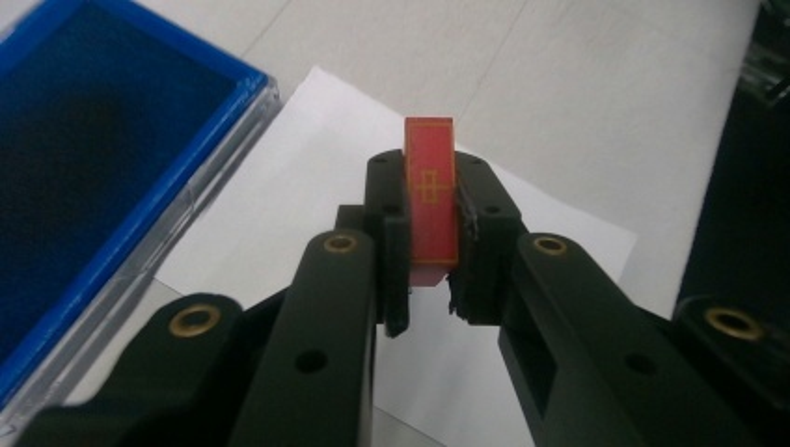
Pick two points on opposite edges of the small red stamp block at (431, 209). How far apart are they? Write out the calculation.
Actual size ~ 4.3 cm
Endpoints: (428, 117), (434, 283)
Size in pixels = sqrt((434 - 428)**2 + (283 - 117)**2) = 166 px
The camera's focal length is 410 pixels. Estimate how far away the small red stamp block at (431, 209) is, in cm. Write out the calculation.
Distance = focal length * actual size / size in pixels = 410 * 4.3 / 166 = 10.6 cm
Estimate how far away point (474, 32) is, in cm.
18.4
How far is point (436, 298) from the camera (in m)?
0.146
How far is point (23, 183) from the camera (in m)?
0.128
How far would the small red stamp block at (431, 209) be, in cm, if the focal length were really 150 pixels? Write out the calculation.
Distance = focal length * actual size / size in pixels = 150 * 4.3 / 166 = 3.9 cm
